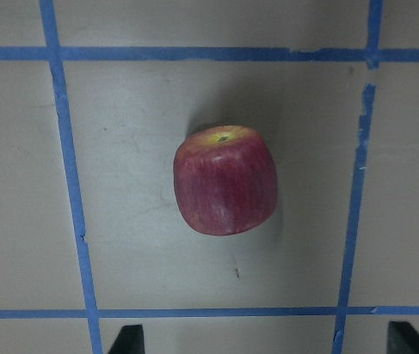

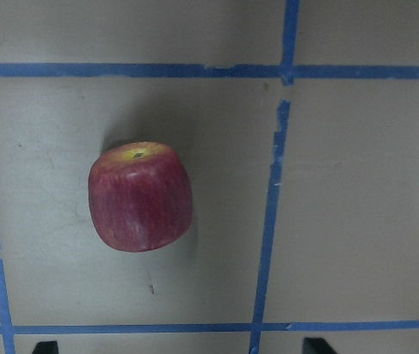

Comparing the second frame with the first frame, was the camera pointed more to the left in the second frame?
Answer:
No
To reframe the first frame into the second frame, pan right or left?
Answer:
Right
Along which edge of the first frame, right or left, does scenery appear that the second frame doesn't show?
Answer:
Left
